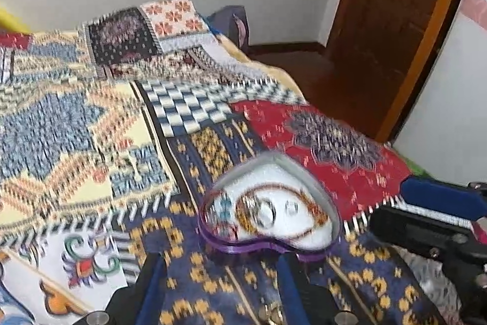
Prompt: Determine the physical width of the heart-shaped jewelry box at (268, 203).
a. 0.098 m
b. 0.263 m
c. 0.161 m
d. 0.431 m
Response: a

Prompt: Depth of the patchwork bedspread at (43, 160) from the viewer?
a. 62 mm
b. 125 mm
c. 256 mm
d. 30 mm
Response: c

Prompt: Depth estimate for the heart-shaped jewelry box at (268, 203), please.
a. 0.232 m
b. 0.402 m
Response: a

